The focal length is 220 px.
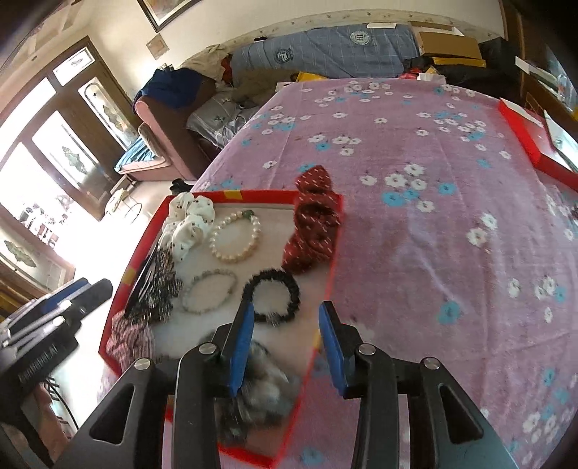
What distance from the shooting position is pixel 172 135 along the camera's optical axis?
1366 mm

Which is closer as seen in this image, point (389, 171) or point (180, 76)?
point (389, 171)

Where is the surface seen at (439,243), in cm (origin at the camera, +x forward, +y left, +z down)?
(18.6, -15.7, -0.6)

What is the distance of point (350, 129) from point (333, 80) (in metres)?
0.287

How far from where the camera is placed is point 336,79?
1.490 feet

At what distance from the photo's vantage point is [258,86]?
1.303m

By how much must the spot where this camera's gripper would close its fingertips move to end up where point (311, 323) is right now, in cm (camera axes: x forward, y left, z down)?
(5.6, -2.2, 2.8)

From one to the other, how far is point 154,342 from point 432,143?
0.458 metres

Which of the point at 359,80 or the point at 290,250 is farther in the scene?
the point at 359,80

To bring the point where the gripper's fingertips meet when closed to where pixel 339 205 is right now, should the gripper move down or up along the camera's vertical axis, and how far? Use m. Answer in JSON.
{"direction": "up", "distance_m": 0.081}

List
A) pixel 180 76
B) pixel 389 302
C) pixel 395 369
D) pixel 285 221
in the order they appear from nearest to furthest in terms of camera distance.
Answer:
pixel 395 369
pixel 389 302
pixel 285 221
pixel 180 76

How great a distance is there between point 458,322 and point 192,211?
318 mm

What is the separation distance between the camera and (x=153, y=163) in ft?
5.562

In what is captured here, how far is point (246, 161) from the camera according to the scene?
34.6 centimetres

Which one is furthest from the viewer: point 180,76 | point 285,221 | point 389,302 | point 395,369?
point 180,76

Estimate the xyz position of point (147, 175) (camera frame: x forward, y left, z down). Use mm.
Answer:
(2107, 1589, -847)

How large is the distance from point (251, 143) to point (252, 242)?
22.8 cm

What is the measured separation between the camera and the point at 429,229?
0.197 meters

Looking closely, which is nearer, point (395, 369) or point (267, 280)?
point (395, 369)

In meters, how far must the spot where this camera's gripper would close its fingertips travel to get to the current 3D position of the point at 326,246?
0.069

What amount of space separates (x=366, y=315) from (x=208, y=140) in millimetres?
1660

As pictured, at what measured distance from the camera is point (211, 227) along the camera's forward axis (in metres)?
0.266

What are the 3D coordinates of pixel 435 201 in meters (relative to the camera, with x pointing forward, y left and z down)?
(0.210, -0.173, -0.056)

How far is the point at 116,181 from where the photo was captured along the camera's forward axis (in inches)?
99.43

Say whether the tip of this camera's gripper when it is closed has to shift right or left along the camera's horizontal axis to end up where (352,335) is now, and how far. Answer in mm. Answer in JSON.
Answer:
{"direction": "right", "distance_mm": 27}

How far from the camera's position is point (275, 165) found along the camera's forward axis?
1.051ft

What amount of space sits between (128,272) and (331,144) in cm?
35.4
